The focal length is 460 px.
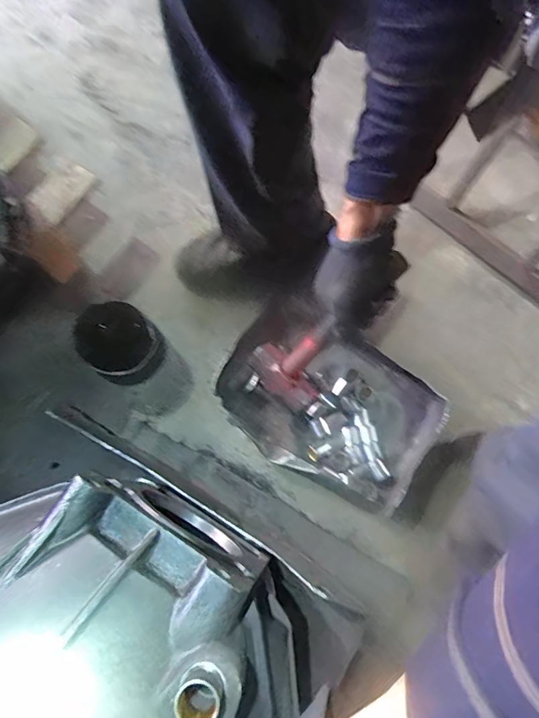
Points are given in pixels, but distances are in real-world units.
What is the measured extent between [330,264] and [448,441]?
0.322 m

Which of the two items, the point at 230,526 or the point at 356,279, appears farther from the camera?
the point at 230,526

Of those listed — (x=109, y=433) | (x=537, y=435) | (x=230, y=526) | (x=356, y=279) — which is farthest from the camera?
(x=109, y=433)

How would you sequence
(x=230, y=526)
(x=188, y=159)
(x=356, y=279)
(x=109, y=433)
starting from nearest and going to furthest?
(x=356, y=279) < (x=230, y=526) < (x=109, y=433) < (x=188, y=159)

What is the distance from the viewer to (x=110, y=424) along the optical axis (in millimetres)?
669

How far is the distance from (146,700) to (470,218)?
0.742 meters

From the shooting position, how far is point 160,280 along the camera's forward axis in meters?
0.735

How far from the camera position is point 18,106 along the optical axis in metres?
0.726

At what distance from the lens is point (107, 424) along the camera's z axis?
0.669 metres

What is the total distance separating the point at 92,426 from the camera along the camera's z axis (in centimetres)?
61.8

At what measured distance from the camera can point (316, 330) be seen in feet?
1.836

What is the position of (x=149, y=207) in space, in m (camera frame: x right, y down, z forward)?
(-0.199, -0.252, 0.762)

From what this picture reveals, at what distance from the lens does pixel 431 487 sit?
624mm

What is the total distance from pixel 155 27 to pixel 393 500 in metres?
0.938

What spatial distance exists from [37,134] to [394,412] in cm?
65.7

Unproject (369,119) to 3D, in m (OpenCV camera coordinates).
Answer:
(0.087, -0.210, 0.403)

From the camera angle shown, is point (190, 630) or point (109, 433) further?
point (109, 433)

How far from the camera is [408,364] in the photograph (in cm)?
71.8

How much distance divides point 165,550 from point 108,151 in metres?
0.709

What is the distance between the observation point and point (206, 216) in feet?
2.437

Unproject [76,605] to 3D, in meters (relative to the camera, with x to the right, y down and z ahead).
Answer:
(-0.128, 0.162, 0.302)

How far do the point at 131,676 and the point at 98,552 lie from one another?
3.28 inches

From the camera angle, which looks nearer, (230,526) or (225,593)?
(225,593)
